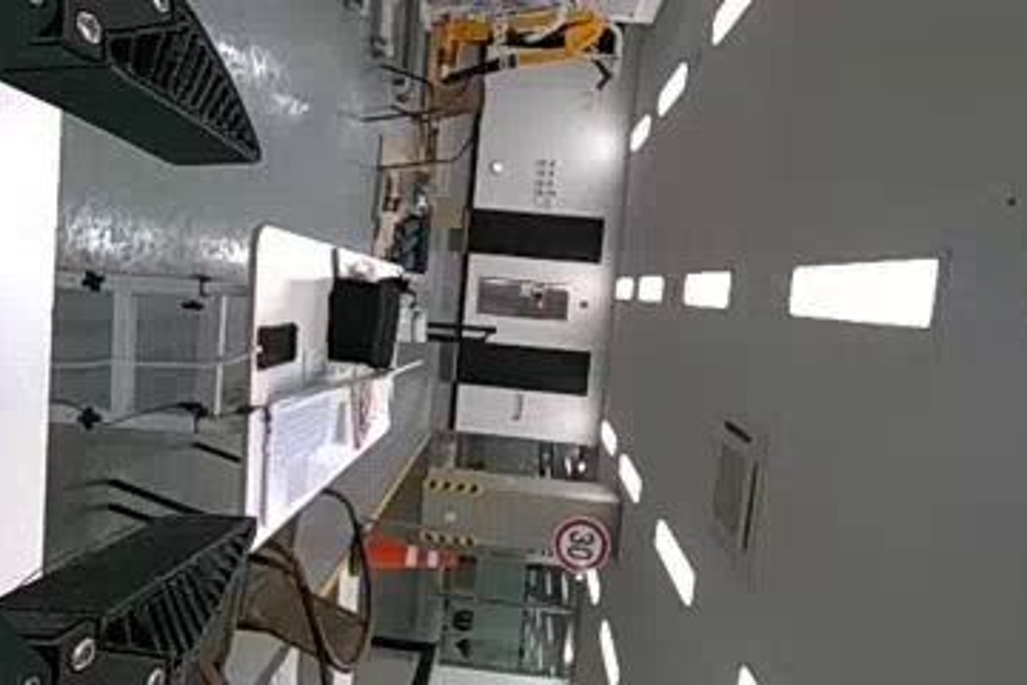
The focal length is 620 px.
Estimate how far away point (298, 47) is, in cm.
297.2
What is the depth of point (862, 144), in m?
2.918
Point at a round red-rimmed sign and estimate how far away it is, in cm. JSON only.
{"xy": [580, 538], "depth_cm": 530.3}
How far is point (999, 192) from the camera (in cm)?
205.4
